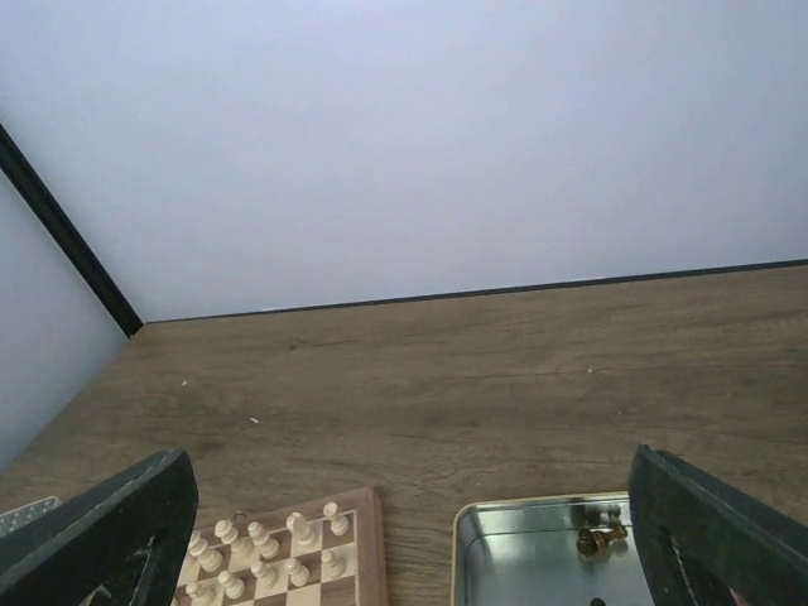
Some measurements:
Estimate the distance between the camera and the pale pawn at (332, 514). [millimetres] Roughly 456mm.
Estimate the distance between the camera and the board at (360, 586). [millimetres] Roughly 408mm.
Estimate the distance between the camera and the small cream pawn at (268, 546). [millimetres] Roughly 457mm.
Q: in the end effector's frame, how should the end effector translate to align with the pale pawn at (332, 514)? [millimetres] Roughly 69mm left and 300mm down.
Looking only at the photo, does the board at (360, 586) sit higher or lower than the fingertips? The board at (360, 586) is lower in the photo.
